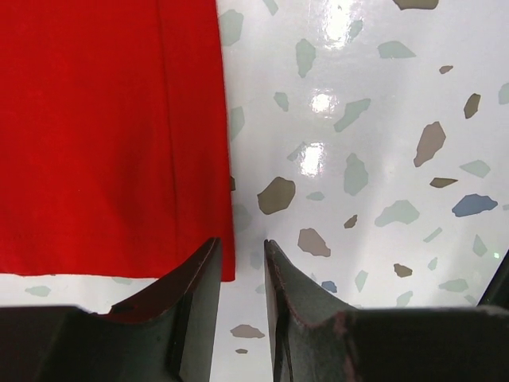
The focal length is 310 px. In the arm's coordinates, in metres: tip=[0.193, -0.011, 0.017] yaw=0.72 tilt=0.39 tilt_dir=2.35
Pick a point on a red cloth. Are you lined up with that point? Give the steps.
Red cloth: at (115, 167)
Going straight down, the gripper lands at: (244, 231)
Gap right in the image ~ -0.058 m
Gap up in the image ~ 0.035 m
Image right, in the arm's axes = (cos(yaw), sin(yaw)) = (cos(0.72), sin(0.72)) = (0.752, 0.659)
Image up, in the arm's axes = (-sin(yaw), cos(yaw)) = (-0.659, 0.752)
Move = gap right * image right + gap up * image up = -0.058 * (0.752, 0.659) + 0.035 * (-0.659, 0.752) = (-0.067, -0.012) m
Goal = tip + move = (0.193, -0.011) + (-0.067, -0.012) = (0.126, -0.023) m
Distance to move = sqrt((-0.067)**2 + (-0.012)**2) = 0.068 m
Lined up (within 0.02 m)? 0.068 >= 0.02, so no
